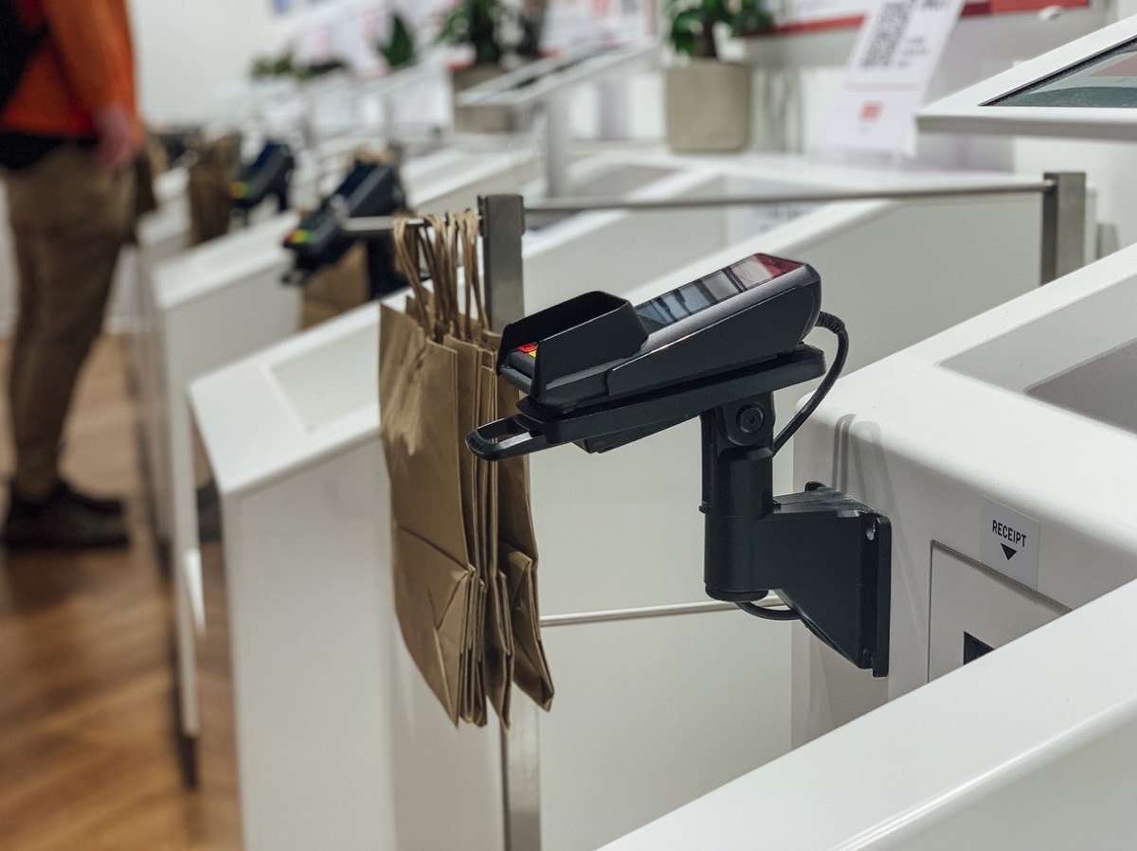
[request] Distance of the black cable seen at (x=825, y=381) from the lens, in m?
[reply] Maybe 1.4 metres.
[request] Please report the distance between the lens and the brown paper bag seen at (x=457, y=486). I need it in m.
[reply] Looks like 1.6 metres.
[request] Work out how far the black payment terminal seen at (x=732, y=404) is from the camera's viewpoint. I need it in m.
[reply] Roughly 1.4 metres from the viewpoint.
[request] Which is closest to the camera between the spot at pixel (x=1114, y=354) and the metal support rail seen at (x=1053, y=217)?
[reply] The spot at pixel (x=1114, y=354) is in front.
